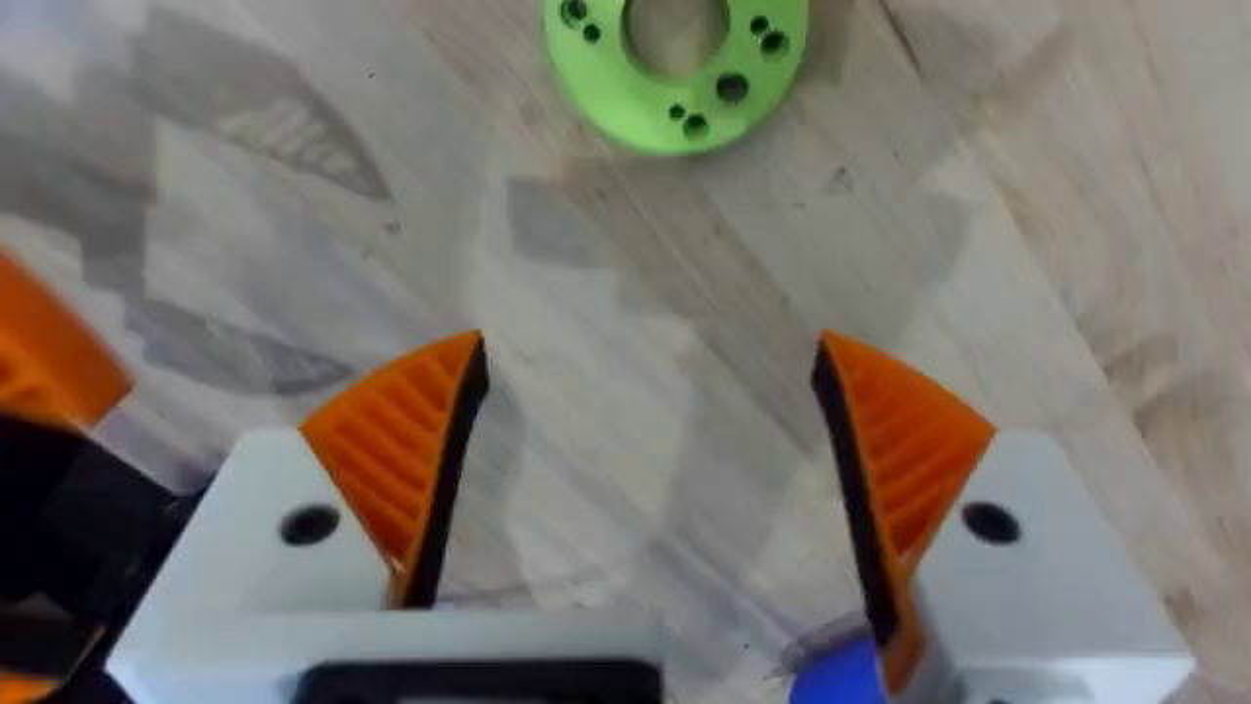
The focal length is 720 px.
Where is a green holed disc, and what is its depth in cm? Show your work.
Position in the image: (671, 116)
Edge pixels: (561, 77), (792, 77)
Apparent size = 792 - 561 = 231 px
Actual size ≈ 8.0 cm
Depth = focal length · actual size / apparent size = 720 · 8.0 / 231 = 24.9 cm
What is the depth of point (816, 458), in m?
0.367
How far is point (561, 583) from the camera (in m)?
0.436
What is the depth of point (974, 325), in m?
0.318
